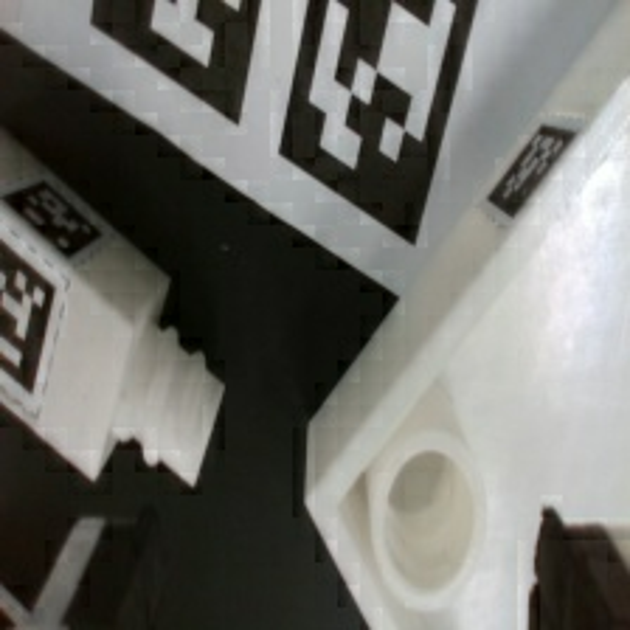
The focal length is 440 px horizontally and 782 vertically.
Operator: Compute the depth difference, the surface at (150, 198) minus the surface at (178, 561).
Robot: -0.9 in
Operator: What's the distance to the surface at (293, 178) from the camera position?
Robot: 5.7 in
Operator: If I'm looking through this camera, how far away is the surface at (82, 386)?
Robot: 4.9 in
